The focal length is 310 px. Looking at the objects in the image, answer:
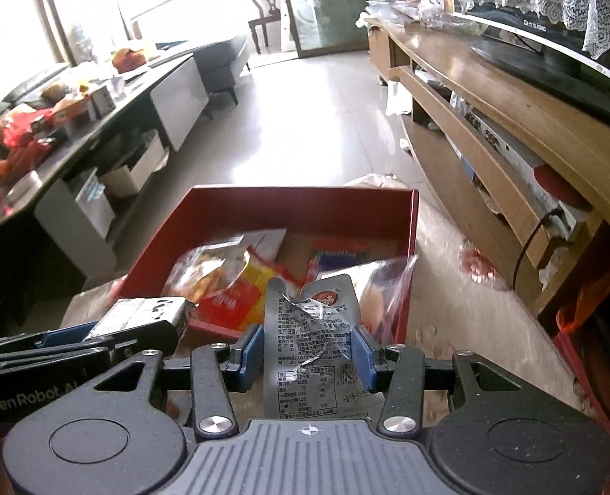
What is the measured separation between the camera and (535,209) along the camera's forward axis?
11.39 inches

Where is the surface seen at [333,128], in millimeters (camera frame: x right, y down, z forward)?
(113, -474, 1174)

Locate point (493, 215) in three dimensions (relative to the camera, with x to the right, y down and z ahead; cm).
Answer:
(37.8, -6.8, 54.3)

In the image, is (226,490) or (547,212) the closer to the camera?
(226,490)

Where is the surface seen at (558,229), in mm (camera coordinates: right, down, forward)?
(291, -24, 270)

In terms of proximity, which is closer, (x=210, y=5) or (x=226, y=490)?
(x=226, y=490)

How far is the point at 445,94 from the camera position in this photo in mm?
552

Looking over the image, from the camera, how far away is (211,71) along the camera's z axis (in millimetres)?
1417

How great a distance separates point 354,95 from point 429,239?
1319 millimetres

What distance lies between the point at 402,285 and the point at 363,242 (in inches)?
5.11

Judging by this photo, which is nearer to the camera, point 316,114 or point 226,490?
point 226,490

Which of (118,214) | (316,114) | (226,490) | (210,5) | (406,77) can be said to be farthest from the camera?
(210,5)

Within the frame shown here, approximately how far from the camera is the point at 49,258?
20.05 inches

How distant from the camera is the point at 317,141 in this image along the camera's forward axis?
3.682 feet

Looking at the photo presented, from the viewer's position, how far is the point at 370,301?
211 mm

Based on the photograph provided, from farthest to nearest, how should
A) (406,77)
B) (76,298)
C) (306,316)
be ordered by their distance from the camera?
(406,77) > (76,298) > (306,316)

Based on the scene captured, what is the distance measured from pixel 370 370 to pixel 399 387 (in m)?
0.02

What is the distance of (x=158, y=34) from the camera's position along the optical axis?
270.1cm

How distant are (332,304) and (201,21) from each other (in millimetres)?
3802

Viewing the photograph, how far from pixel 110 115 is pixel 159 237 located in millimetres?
656

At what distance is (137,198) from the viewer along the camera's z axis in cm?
83.7

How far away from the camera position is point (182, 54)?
1337 millimetres

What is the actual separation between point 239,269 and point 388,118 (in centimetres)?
110.0
